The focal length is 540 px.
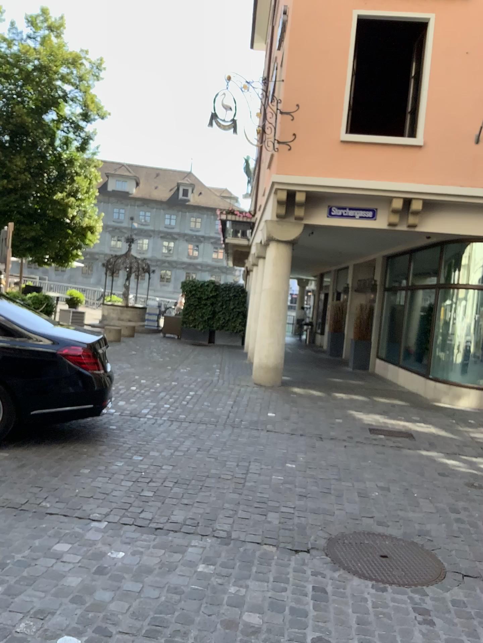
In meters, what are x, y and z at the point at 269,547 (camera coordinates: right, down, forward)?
(0.16, 1.40, 3.32)

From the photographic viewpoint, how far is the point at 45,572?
2.80 m

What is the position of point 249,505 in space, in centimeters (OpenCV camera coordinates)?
(5, 136, 396)

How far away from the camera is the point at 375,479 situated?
469 cm

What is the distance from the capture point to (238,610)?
2607mm

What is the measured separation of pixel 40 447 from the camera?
16.1ft

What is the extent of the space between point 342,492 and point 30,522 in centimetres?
235

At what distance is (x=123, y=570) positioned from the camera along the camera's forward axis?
9.47 ft

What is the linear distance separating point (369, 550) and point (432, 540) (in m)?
0.53

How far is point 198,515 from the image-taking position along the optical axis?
3713 millimetres

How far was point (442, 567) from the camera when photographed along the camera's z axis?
3283 millimetres

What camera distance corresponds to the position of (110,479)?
167 inches

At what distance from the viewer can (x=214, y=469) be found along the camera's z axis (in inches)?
183

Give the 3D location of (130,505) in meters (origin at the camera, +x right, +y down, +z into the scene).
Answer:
(-0.78, 1.30, 3.79)
